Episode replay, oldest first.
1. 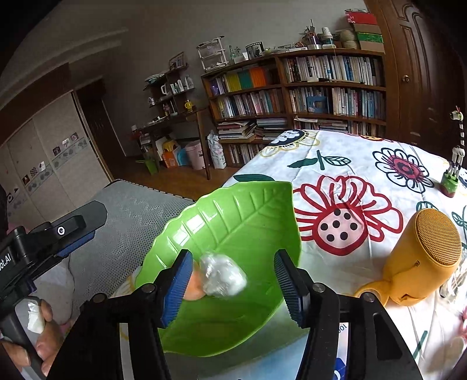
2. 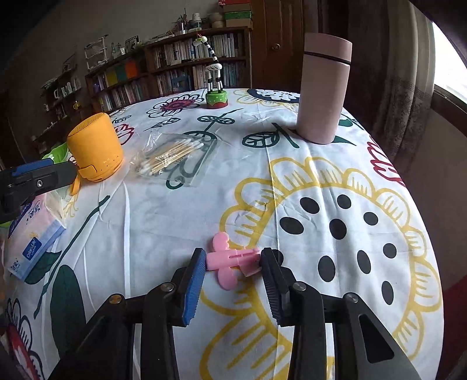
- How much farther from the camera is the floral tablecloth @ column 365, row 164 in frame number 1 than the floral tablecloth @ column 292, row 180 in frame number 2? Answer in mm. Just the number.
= 102
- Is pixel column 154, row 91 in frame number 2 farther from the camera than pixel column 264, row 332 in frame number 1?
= yep
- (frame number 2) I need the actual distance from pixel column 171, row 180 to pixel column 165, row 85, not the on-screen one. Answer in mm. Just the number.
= 1513
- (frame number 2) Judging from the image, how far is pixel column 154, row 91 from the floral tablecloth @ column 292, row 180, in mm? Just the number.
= 1591
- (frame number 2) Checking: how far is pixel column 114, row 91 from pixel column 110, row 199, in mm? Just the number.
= 1831
